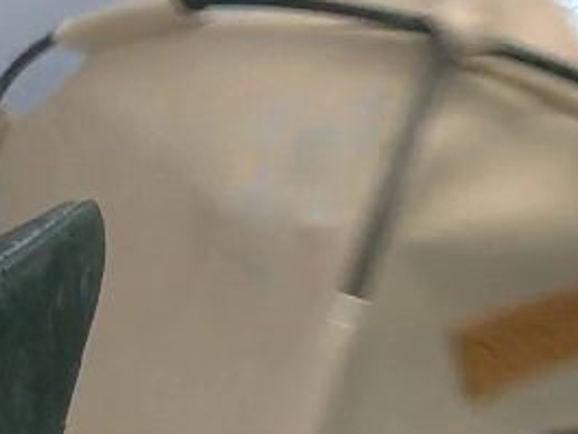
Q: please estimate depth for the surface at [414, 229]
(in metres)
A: About 0.266m.
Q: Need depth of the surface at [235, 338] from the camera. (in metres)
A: About 0.304m.
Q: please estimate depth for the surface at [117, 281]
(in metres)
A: About 0.362m.
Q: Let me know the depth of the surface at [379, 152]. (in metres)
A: About 0.269m.
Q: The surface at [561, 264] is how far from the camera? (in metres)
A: About 0.278m.
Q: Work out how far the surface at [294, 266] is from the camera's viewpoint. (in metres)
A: About 0.279m.
